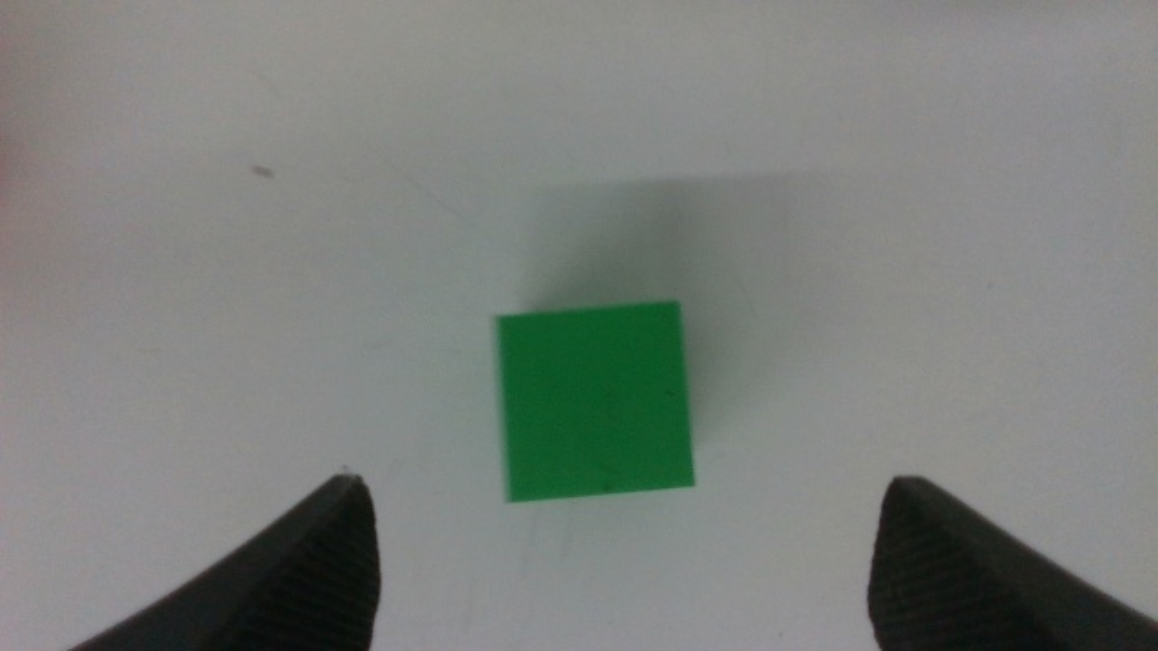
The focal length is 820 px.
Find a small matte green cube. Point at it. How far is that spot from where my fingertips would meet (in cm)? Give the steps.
Where the fingertips would meet: at (625, 541), depth ≈ 11.9 cm
Small matte green cube: at (588, 360), depth ≈ 22.1 cm
Ahead = object depth − fingertip depth = 22.1 − 11.9 = 10.2 cm
Right of the fingertips ≈ -0.4 cm
Down from the fingertips ≈ -2.2 cm
Distance = √(ahead² + right² + down²) = √(10.2² + (-0.4)² + (-2.2)²) = 10.4 cm
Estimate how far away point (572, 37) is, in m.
0.27
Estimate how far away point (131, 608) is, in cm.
26.5
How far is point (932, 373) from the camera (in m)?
0.27
